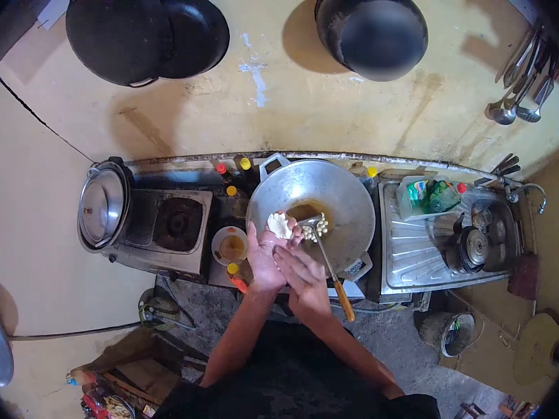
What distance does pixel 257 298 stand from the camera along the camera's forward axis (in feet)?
1.19

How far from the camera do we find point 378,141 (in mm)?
590

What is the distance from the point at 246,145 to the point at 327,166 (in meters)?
0.28

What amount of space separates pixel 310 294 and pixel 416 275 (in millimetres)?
534

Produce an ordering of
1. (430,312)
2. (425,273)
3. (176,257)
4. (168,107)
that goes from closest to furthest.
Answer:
(168,107)
(425,273)
(176,257)
(430,312)

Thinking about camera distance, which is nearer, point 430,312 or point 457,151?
point 457,151

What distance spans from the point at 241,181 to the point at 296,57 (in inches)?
19.06

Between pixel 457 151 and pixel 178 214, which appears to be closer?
pixel 457 151

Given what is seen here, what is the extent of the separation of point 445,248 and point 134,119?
3.917 feet

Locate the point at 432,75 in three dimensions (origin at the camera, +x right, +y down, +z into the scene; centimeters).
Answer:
(34.2, -29.6, 31.6)

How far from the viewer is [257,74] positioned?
41.2 cm

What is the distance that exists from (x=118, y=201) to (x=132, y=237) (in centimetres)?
19.0

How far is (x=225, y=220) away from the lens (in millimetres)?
856

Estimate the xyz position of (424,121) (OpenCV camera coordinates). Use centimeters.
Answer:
(40.5, -24.5, 46.0)

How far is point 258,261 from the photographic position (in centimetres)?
36.7

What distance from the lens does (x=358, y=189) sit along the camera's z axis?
2.181ft

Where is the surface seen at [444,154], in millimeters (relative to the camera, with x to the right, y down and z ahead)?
(574, -190, 567)

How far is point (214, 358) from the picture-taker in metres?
0.33

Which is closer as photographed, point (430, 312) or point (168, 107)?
point (168, 107)

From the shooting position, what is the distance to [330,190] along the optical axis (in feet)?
2.36

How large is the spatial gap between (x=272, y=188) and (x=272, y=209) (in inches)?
2.89

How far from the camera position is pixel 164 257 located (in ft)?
2.48

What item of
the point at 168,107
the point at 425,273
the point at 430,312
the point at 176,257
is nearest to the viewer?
the point at 168,107
